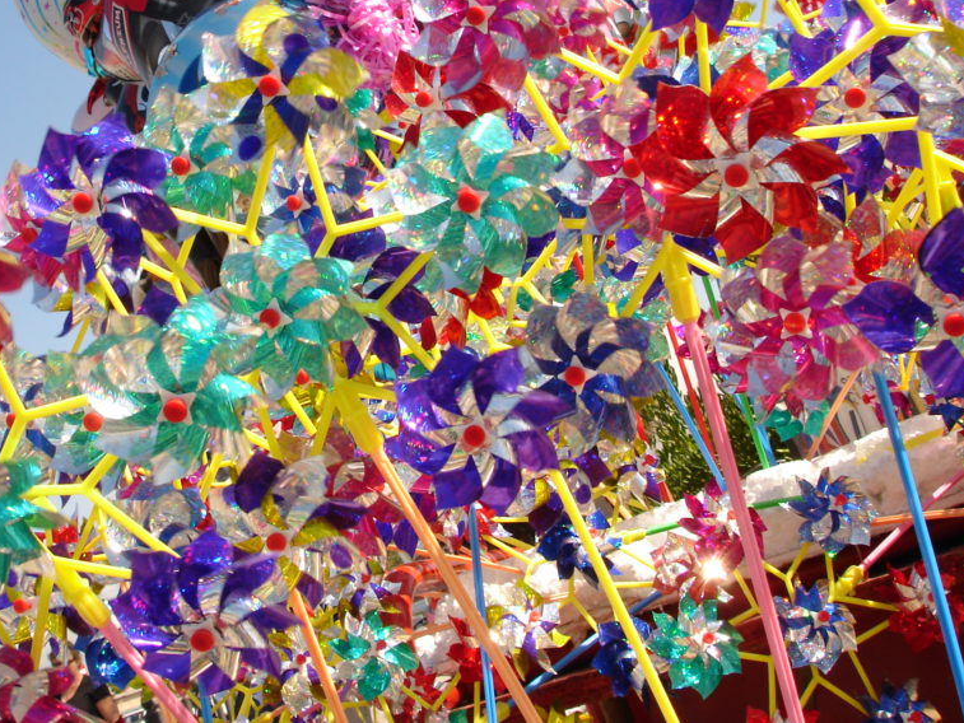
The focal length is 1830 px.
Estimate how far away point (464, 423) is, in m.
1.111
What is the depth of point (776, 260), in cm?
108.6
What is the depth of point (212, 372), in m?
1.086
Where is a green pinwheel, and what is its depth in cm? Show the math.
Position in the image: (471, 201)
Edges: (436, 290), (503, 121)
Apparent size = √((503 − 436)² + (290 − 121)²) = 182 px
Real size ≈ 11.0 cm
Distance = focal length × real size / apparent size = 1830 × 11.0 / 182 = 110.6 cm
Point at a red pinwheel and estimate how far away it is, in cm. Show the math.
Position in the image: (735, 161)
Edges: (650, 134), (838, 173)
Apparent size = √((838 − 650)² + (173 − 134)²) = 192 px
Real size ≈ 11.2 cm
Distance = focal length × real size / apparent size = 1830 × 11.2 / 192 = 106.8 cm
